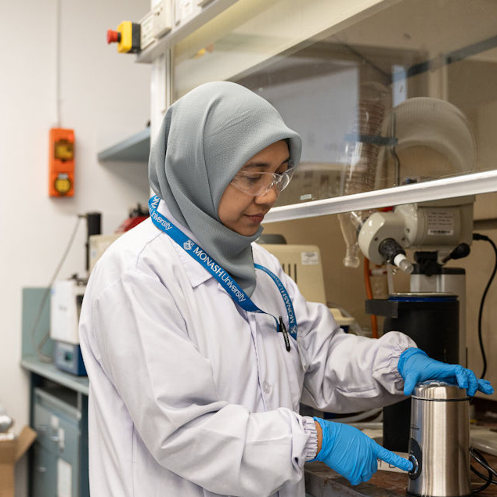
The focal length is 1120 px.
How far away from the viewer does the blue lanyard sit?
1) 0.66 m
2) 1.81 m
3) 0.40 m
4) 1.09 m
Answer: 2
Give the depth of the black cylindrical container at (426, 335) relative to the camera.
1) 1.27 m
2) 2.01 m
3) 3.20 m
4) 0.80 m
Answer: 2
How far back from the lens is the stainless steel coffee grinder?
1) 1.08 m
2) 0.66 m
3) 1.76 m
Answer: 3
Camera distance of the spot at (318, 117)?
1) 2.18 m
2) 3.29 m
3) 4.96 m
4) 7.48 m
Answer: 1
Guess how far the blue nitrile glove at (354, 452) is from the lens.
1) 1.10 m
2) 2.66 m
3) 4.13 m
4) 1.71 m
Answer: 4
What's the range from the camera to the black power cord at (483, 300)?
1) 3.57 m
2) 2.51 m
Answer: 2
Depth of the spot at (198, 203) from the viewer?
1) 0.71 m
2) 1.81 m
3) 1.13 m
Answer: 2
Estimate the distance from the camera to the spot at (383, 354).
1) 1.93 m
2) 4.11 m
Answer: 1
